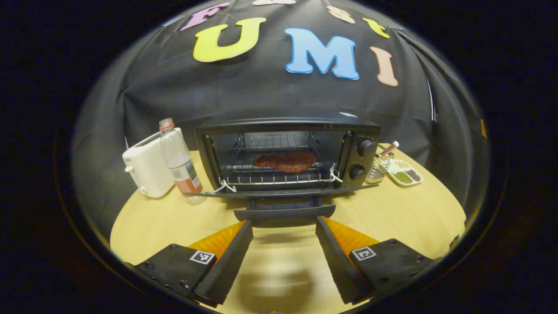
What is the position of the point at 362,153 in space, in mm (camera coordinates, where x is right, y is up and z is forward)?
(143, 15, 211)

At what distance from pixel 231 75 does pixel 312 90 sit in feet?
1.18

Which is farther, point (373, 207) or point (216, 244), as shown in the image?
point (373, 207)

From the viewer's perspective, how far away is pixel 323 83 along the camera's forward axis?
20.02 inches

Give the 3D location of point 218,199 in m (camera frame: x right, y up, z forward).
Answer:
(-0.148, -0.106, 0.303)

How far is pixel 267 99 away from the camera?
0.54 m

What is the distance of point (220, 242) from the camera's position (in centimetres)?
9.0

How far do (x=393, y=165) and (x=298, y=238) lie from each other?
0.43 m

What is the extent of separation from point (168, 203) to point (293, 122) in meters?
0.38

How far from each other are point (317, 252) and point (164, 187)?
43.3 centimetres

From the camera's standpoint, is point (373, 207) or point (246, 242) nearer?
point (246, 242)

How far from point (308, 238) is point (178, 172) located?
28.8cm

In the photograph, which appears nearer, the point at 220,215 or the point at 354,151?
the point at 354,151

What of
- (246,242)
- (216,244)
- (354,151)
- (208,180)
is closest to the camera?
(216,244)

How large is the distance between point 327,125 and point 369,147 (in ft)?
0.28

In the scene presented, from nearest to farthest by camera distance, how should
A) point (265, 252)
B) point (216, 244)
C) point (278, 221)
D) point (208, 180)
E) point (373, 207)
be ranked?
point (216, 244)
point (278, 221)
point (265, 252)
point (373, 207)
point (208, 180)

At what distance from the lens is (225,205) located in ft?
0.94

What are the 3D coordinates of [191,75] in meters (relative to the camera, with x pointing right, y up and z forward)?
(-0.397, 0.434, 0.416)

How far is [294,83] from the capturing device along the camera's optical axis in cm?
50.7

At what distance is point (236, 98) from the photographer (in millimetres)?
522

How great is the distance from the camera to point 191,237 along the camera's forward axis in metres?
0.20

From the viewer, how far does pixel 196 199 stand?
0.921 ft

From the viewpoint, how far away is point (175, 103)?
1.547ft
